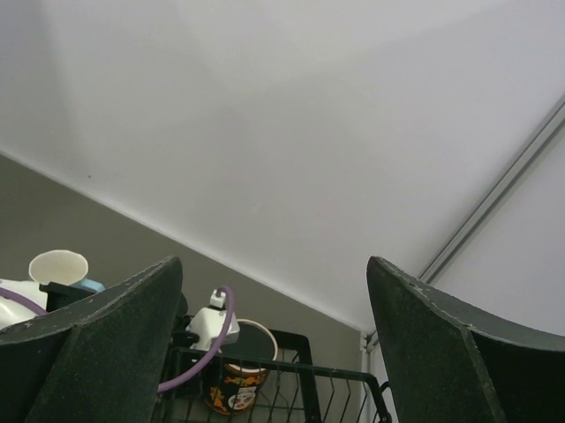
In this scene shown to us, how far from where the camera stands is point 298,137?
2.412ft

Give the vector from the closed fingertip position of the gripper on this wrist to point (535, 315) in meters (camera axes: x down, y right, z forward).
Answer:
(0.122, 0.357, 0.328)

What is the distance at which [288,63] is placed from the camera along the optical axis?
0.675 metres

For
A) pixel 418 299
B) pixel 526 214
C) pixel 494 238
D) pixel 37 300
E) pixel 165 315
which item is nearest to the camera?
pixel 418 299

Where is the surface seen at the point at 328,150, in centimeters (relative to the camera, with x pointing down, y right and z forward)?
(-13.6, 9.8, 73.4)

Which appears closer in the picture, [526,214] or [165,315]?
[165,315]

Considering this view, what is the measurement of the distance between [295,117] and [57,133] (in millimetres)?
608

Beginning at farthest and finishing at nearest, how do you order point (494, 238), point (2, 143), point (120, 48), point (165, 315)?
point (2, 143) → point (120, 48) → point (494, 238) → point (165, 315)

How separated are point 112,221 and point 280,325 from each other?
0.484 metres

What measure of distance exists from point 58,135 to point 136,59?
31.0cm

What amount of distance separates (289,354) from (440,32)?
67.4 cm

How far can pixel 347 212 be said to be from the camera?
78.6cm

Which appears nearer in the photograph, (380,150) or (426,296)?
(426,296)

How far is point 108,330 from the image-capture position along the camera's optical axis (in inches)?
3.27

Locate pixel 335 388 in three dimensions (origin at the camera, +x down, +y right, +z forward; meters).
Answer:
(0.361, 0.109, 0.713)

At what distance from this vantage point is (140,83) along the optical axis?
29.85 inches

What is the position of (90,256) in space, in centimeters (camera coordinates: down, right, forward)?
(9.0, -41.5, 74.2)

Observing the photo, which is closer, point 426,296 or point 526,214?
point 426,296

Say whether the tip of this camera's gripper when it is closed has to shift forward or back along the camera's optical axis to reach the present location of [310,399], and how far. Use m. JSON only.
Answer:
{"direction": "forward", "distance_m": 0.469}

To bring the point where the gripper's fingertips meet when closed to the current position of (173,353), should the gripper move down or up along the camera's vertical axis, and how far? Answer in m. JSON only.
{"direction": "down", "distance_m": 0.161}

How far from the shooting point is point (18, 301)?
0.340 meters

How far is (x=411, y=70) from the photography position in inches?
25.02

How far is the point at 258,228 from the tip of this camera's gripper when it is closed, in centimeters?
70.7

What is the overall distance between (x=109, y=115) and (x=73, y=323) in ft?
2.813

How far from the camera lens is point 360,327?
0.904 m

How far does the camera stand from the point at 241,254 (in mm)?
898

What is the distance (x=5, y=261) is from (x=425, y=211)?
0.850 metres
